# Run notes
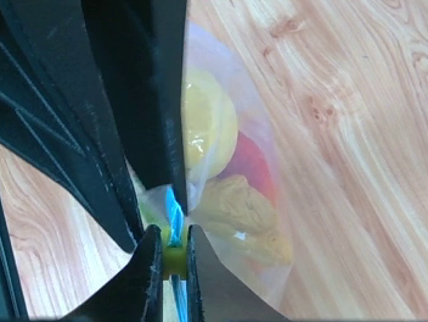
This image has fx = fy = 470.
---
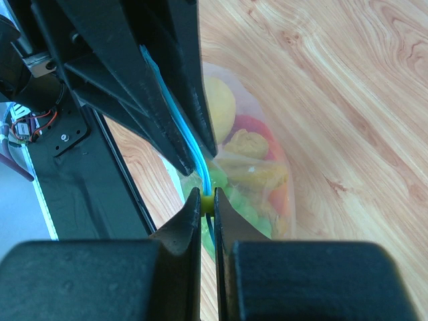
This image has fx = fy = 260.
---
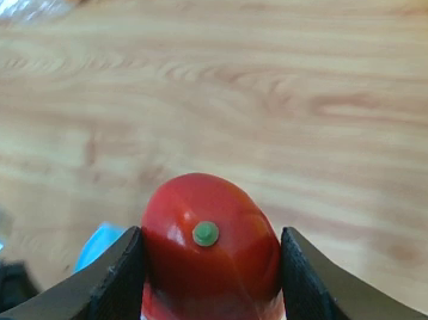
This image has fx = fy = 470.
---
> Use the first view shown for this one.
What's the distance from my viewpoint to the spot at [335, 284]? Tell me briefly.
The spot at [335, 284] has a depth from the camera of 13.4 inches.
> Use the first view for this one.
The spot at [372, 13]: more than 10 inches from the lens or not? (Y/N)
Y.
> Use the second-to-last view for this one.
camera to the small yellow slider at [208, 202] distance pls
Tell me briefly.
The depth of the small yellow slider at [208, 202] is 5.0 inches.
